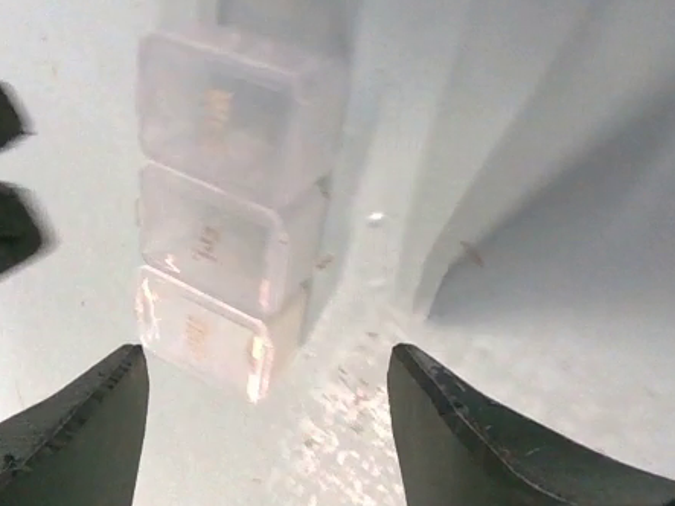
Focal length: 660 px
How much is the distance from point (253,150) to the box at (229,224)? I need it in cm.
1.9 cm
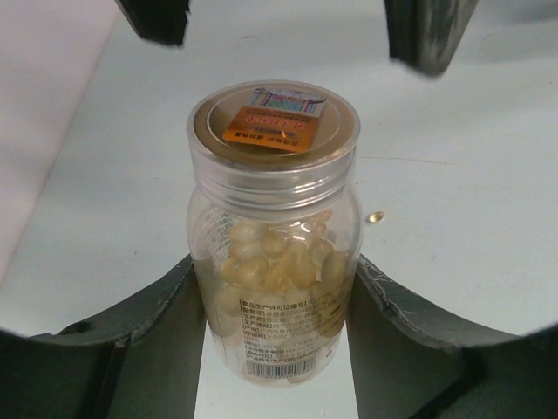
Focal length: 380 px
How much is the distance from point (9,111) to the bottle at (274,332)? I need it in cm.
63.0 cm
